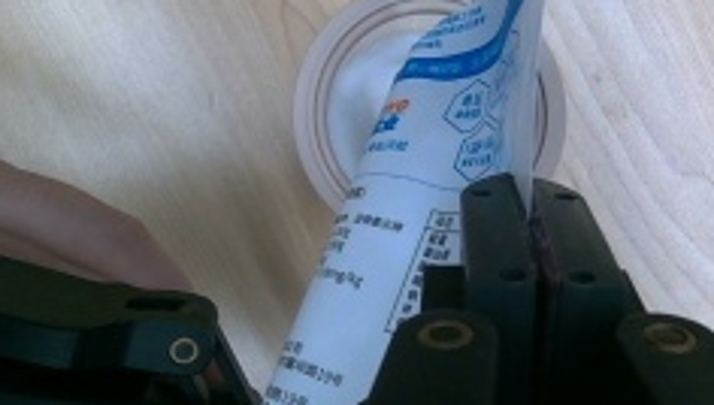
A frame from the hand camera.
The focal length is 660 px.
Estimate depth: the spot at (412,134).
=> 15.9 centimetres
Estimate depth: the spot at (86,246).
=> 16.4 centimetres
Estimate depth: the spot at (685,330).
=> 7.1 centimetres
Estimate depth: the spot at (176,270).
=> 17.1 centimetres
